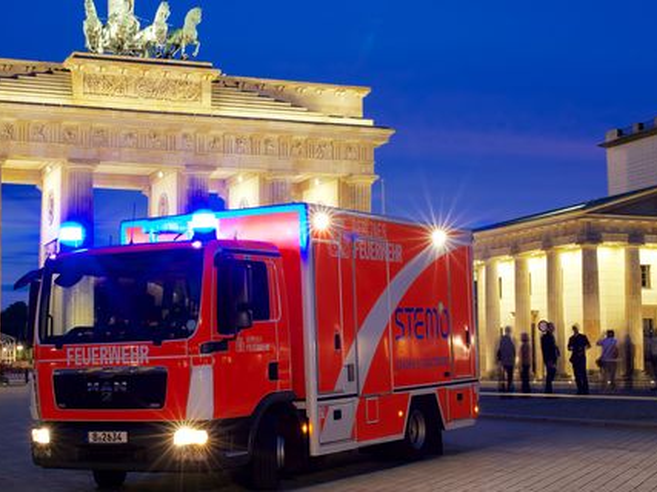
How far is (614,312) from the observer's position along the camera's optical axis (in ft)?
177

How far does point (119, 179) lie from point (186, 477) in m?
49.9

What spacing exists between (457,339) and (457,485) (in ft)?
16.3

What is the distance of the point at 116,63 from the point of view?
58.6m

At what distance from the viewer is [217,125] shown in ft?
197

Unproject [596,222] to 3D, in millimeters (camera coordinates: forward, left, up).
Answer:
(51608, -11663, 1040)

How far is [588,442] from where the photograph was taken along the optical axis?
64.5 feet

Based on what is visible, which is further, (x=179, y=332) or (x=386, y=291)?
(x=386, y=291)

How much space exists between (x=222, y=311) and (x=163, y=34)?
4976cm

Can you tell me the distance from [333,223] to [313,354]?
1832mm

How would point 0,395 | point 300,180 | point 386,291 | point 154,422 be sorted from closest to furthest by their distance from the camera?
point 154,422 < point 386,291 < point 0,395 < point 300,180

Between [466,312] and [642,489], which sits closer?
[642,489]

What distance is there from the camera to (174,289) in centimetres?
1323

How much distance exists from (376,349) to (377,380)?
42cm

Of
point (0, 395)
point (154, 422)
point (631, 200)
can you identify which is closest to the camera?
point (154, 422)

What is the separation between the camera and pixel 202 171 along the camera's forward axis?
60090 mm

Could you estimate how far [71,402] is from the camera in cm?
1341

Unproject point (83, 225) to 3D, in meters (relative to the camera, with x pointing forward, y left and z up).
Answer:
(15.07, 3.17, 0.27)

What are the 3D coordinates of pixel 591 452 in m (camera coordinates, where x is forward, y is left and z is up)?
(17.81, -3.96, -3.12)

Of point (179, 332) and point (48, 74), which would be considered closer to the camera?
point (179, 332)

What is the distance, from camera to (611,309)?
53.8 metres

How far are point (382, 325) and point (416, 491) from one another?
329 centimetres

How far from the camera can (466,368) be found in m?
19.2
